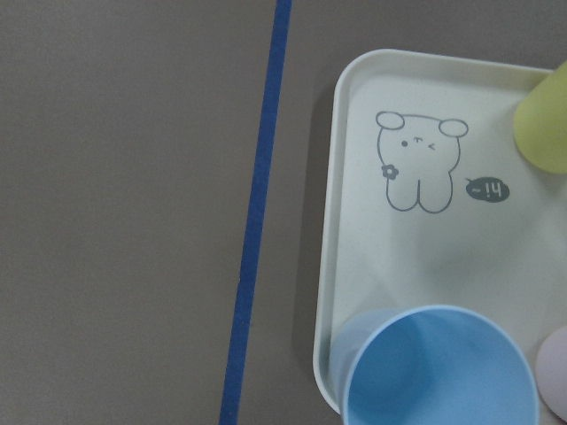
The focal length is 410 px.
Depth of the point at (271, 213) from the viewer?
(A) 12.3 centimeters
(B) 96.3 centimeters
(C) 24.4 centimeters
(D) 48.5 centimeters

C

Depth of the point at (162, 35) from the viewer?
(A) 105.2 centimeters
(B) 25.4 centimeters
(C) 12.4 centimeters
(D) 51.6 centimeters

B

Depth of the point at (505, 222) from the viewer?
(A) 25.4 centimeters
(B) 55.2 centimeters

A

